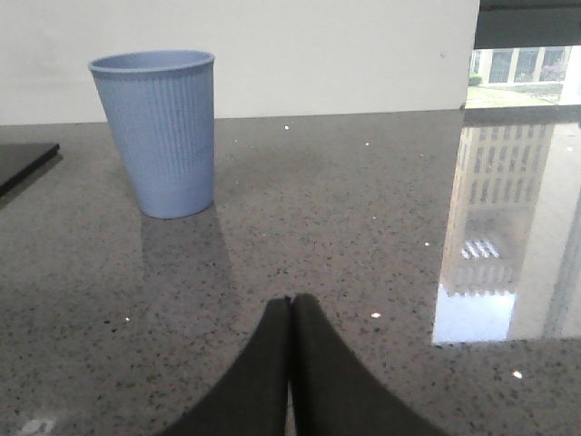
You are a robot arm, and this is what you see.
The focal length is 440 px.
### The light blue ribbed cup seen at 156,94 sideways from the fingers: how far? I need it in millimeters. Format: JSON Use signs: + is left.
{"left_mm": 82}

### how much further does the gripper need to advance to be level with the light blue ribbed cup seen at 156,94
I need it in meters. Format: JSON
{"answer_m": 0.182}

